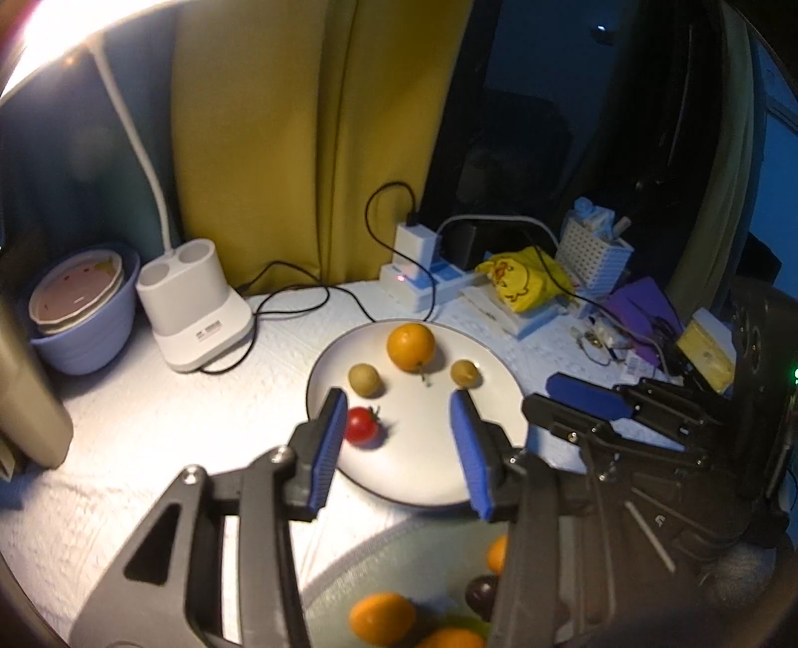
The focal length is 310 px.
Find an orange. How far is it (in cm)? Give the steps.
Location: (410, 345)
Edges: (390, 332), (431, 361)
Apparent span = sqrt((431 - 390)**2 + (361 - 332)**2) = 50 px
True span ~ 4.3 cm
Distance = focal length * true span / apparent span = 310 * 4.3 / 50 = 26.7 cm
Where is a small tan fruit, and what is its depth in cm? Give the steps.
Location: (365, 380)
Edges: (353, 365), (376, 394)
Apparent span = sqrt((376 - 353)**2 + (394 - 365)**2) = 37 px
True span ~ 3.0 cm
Distance = focal length * true span / apparent span = 310 * 3.0 / 37 = 25.1 cm
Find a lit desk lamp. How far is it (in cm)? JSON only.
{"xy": [195, 309], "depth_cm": 25.1}
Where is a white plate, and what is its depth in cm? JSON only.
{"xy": [419, 474], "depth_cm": 20.2}
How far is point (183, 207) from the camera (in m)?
0.23
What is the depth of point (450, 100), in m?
0.32
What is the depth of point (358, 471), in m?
0.19
